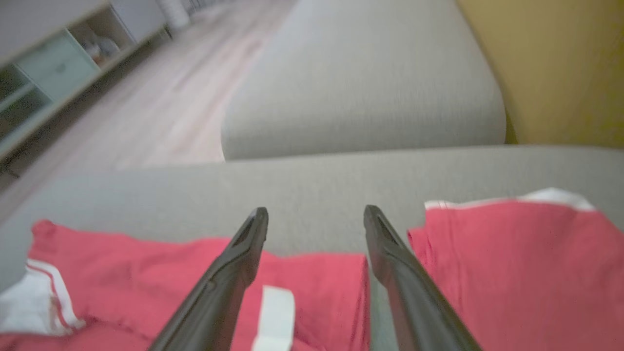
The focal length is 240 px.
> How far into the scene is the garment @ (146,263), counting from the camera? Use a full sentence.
From where the picture was taken, the garment @ (146,263) is about 236 mm away.
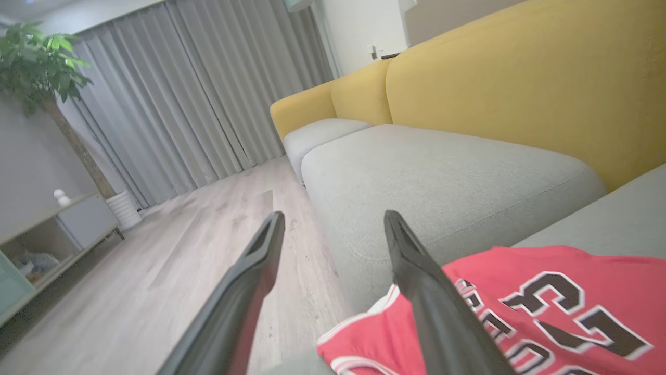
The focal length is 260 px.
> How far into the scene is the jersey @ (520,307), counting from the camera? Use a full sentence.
From where the picture was taken, the jersey @ (520,307) is about 241 mm away.
